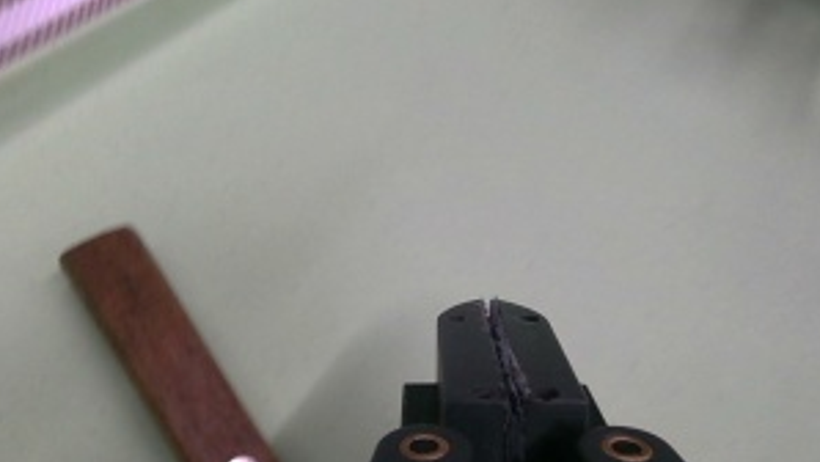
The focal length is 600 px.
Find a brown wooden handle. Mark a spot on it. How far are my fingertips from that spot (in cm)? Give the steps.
Where the fingertips would meet: pixel (485, 353), depth ≈ 11.4 cm
Brown wooden handle: pixel (111, 268), depth ≈ 12.6 cm
Forward = object depth - fingertip depth = 12.6 - 11.4 = 1.2 cm
Right of the fingertips ≈ -7.8 cm
Down from the fingertips ≈ -1.7 cm
Distance = √(forward² + right² + down²) = √(1.2² + (-7.8)² + (-1.7)²) = 8.1 cm
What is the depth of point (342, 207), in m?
0.155
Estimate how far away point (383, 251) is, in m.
0.152
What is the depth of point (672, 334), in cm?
16.1
